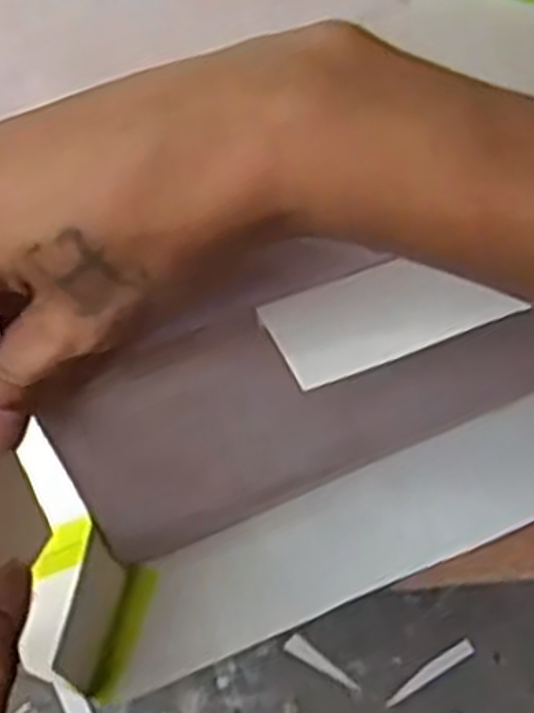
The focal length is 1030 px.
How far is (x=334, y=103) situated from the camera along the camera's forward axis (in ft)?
0.756

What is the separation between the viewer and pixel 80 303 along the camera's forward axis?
0.839 feet

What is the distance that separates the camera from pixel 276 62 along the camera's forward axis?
9.18 inches

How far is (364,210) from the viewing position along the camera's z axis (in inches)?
9.11

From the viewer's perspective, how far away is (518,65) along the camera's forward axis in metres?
0.366

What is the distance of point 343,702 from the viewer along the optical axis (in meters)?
0.645

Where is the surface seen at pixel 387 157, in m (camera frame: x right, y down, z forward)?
(0.027, -0.045, 0.229)

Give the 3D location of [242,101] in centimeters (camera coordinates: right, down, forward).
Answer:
(-0.6, -5.8, 22.9)

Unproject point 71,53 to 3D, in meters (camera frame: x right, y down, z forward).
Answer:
(-0.071, -0.110, 0.361)

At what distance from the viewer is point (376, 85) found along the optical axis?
234mm

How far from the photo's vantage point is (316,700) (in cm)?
64.5

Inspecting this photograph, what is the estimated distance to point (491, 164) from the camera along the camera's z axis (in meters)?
0.230
